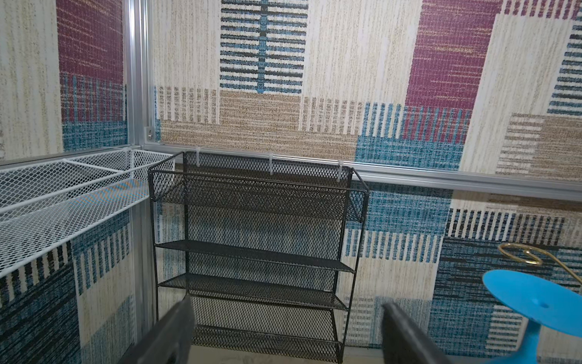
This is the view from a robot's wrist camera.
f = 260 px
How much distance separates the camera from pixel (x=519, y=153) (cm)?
52.1 cm.

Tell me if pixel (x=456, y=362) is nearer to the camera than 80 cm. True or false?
True.

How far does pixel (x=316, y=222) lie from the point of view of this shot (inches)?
21.0 in.

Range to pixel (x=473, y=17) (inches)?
17.8 in.

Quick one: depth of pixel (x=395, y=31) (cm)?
45.9 cm.

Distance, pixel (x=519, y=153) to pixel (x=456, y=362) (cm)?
44.8 cm.

